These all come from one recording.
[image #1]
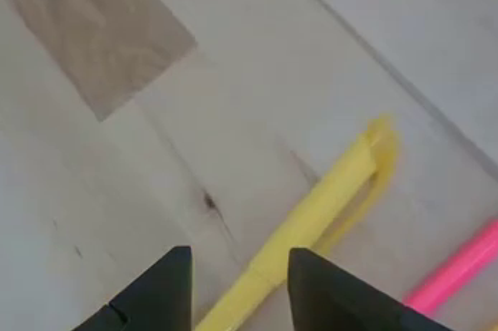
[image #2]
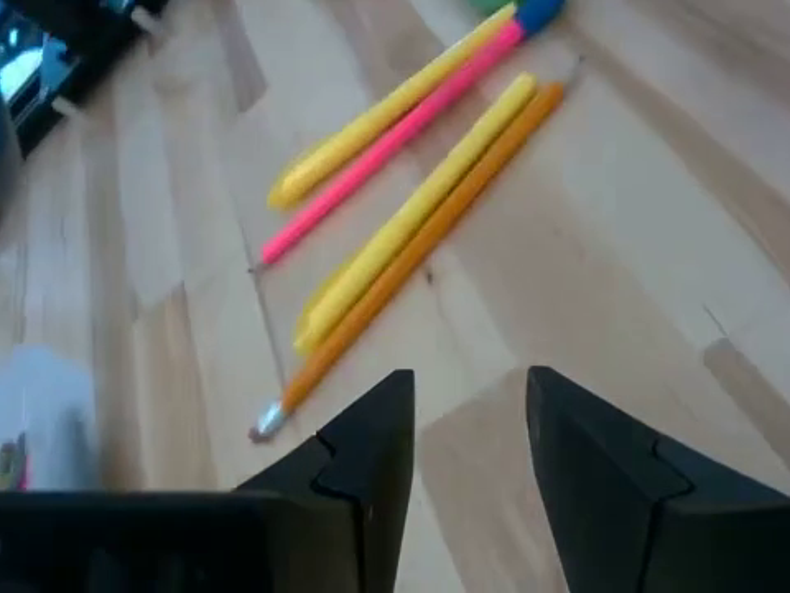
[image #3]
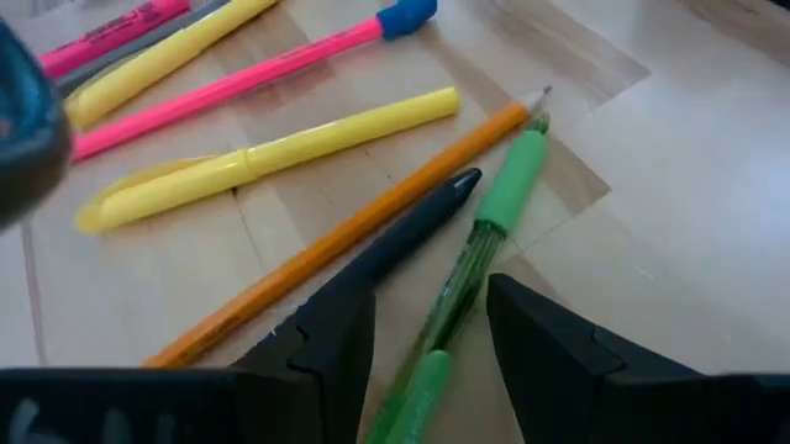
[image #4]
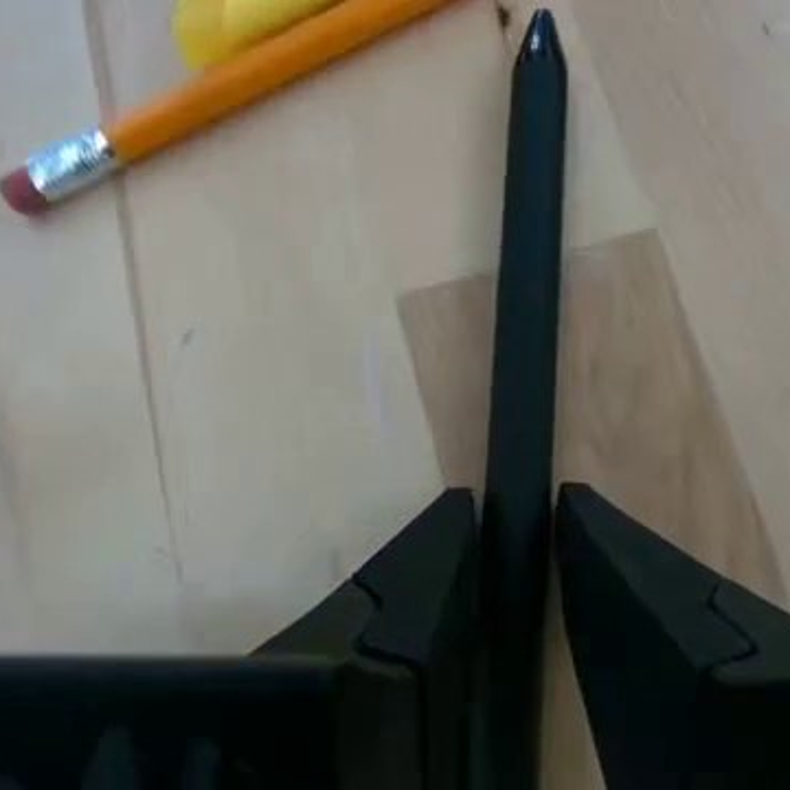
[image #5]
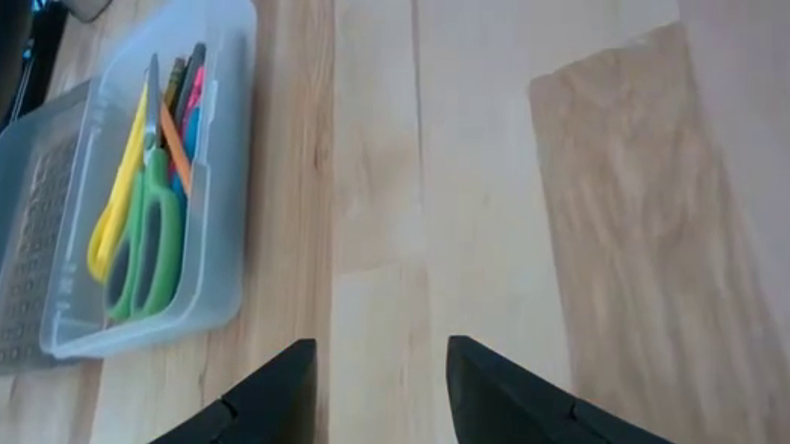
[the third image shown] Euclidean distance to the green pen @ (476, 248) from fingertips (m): 0.019
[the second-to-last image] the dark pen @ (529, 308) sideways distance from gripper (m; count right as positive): 0.001
